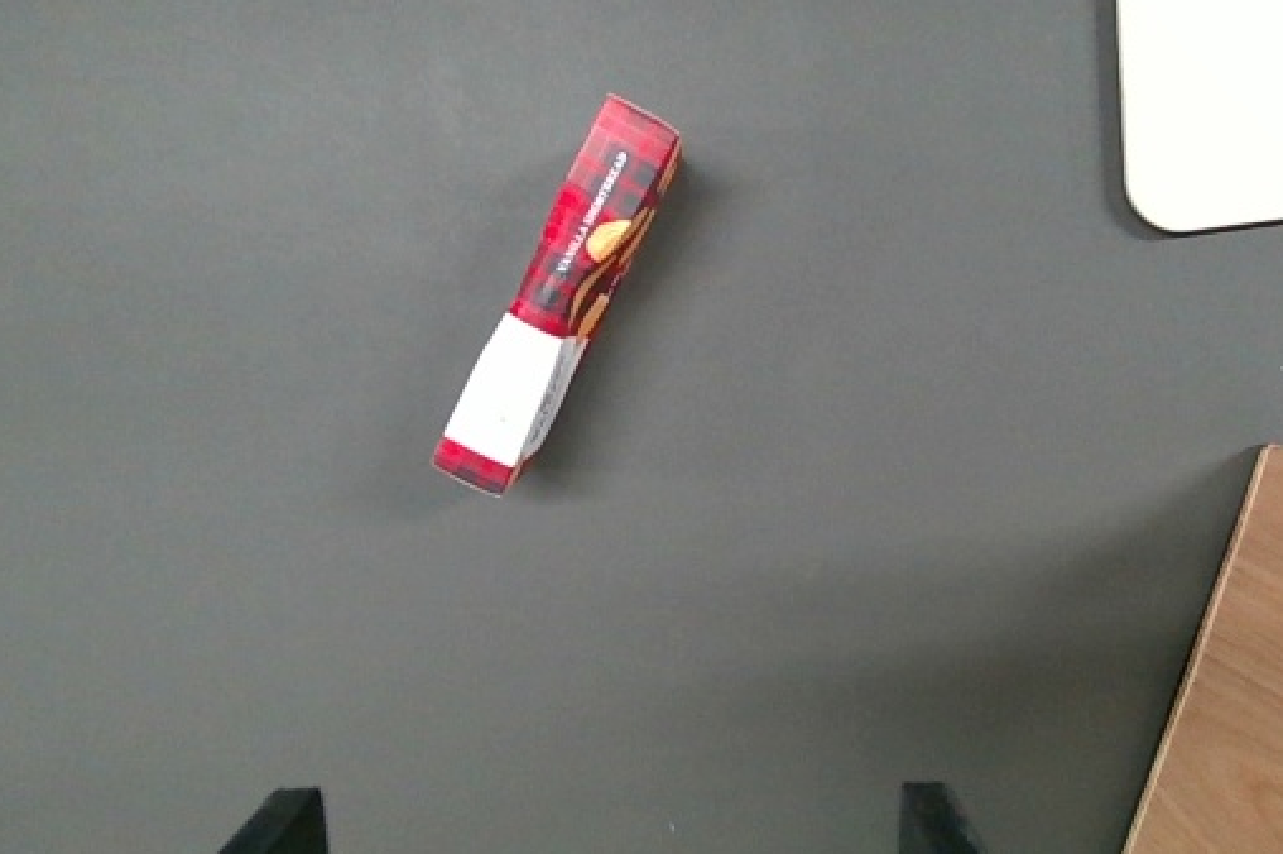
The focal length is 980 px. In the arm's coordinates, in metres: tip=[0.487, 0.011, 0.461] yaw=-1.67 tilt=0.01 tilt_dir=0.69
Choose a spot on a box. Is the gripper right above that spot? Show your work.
Box: at (607, 200)
Where the gripper would land: (662, 448)
Gap right in the image ≈ -0.023 m
Gap up in the image ≈ 0.138 m
Image right, in the arm's axes = (cos(yaw), sin(yaw)) = (cos(-1.67), sin(-1.67)) = (-0.099, -0.995)
Image up, in the arm's axes = (-sin(yaw), cos(yaw)) = (0.995, -0.099)
Move = gap right × image right + gap up × image up = -0.023 × (-0.099, -0.995) + 0.138 × (0.995, -0.099) = (0.140, 0.009) m
New position = tip + move = (0.487, 0.011) + (0.140, 0.009) = (0.627, 0.020) m
Distance to move = √(0.140² + 0.009²) = 0.140 m
Lined up (within 0.02 m)? 0.140 ≥ 0.02, so no
